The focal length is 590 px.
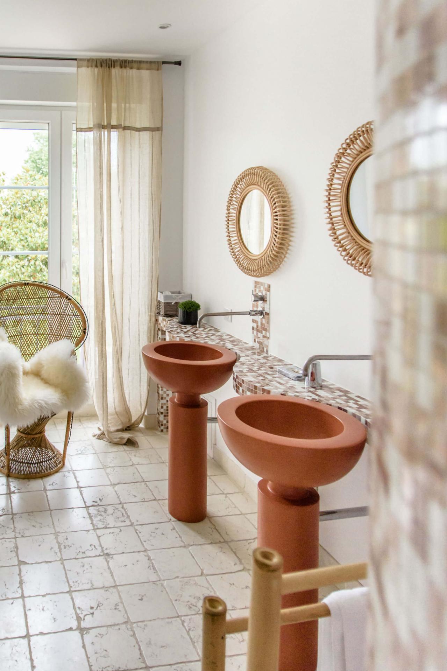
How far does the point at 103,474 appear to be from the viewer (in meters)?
3.32

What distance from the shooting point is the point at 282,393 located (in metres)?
2.06

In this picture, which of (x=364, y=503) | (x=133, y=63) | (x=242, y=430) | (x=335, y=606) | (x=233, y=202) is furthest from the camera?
(x=133, y=63)

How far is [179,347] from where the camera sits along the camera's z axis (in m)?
3.03

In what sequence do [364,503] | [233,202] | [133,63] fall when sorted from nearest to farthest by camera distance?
[364,503] → [233,202] → [133,63]

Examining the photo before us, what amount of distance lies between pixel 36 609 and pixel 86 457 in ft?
4.99

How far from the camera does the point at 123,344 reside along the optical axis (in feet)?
13.1

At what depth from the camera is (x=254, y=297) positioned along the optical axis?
2.96 meters

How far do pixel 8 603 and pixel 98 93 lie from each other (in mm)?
3011

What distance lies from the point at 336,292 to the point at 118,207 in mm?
2073

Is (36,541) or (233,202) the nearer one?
(36,541)

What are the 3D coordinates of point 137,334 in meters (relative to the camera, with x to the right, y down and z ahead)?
(-0.58, -0.01, 3.99)

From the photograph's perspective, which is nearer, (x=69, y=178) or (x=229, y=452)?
(x=229, y=452)

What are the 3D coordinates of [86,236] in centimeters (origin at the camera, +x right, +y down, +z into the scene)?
(-92, -66, 392)

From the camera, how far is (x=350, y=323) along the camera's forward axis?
7.28 feet

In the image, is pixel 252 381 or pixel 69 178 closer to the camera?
pixel 252 381

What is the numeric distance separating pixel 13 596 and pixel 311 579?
194 cm

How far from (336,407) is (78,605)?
117cm

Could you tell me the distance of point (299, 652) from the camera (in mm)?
1765

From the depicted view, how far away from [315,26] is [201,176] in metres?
1.54

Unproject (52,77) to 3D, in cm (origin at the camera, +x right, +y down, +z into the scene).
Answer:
(-114, -171, 391)

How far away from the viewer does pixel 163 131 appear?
403 centimetres

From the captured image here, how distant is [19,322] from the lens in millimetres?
3732
